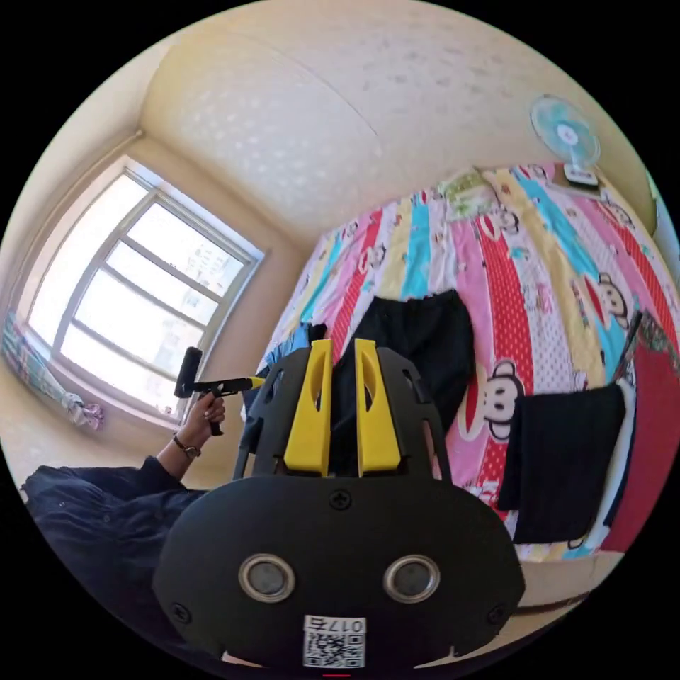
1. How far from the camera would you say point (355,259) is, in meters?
Roughly 1.15 metres
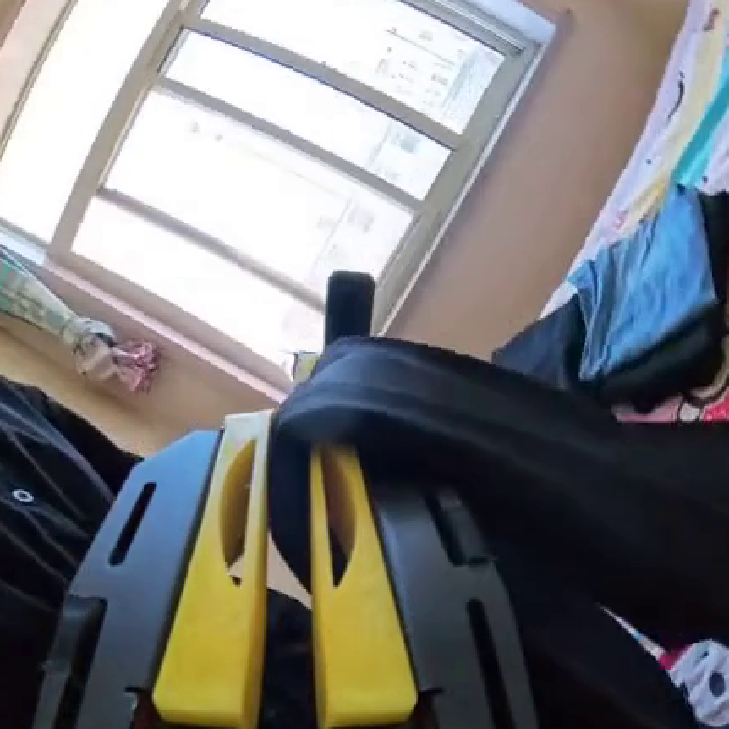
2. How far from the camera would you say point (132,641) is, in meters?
Roughly 0.06 metres
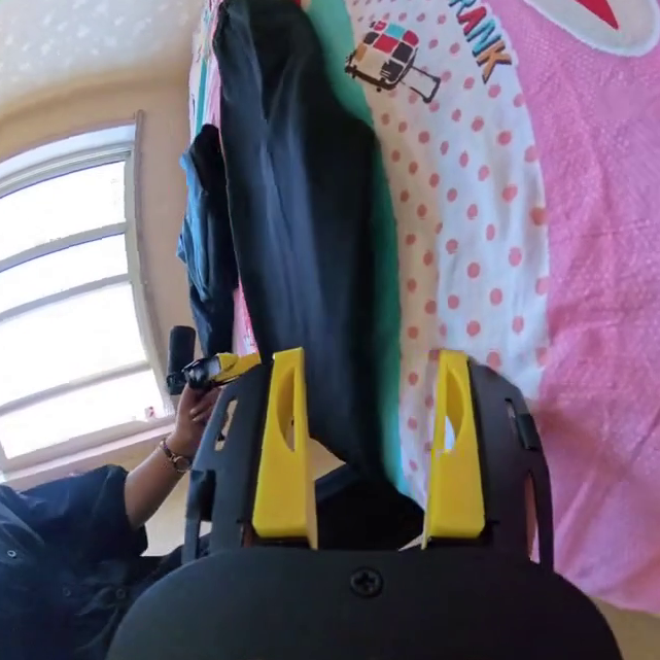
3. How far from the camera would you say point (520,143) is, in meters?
Roughly 0.10 metres
